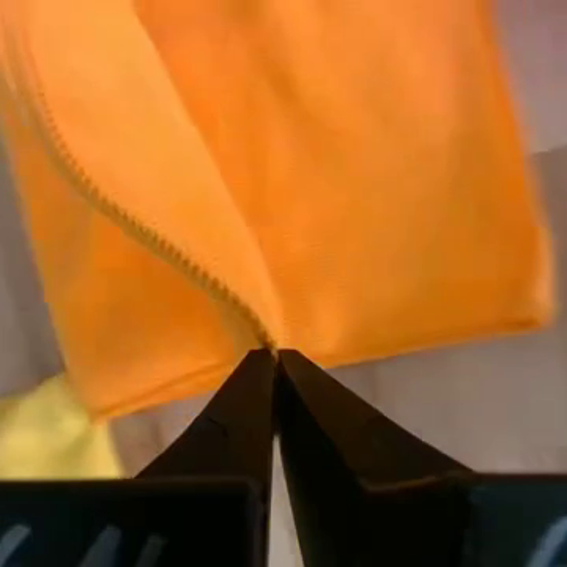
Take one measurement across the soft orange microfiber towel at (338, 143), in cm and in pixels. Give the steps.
Real size ≈ 21.1 cm
Edge pixels: (23, 209), (511, 108)
Apparent size = √((511 - 23)² + (209 - 108)²) = 498 px
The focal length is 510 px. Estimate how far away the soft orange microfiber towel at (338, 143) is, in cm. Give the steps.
Distance from the camera = focal length · real size / apparent size = 510 · 21.1 / 498 = 21.6 cm
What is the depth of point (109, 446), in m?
0.228
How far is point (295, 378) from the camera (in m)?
0.088
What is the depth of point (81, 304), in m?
0.225
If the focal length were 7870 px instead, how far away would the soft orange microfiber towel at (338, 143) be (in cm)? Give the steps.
Distance from the camera = focal length · real size / apparent size = 7870 · 21.1 / 498 = 333.4 cm
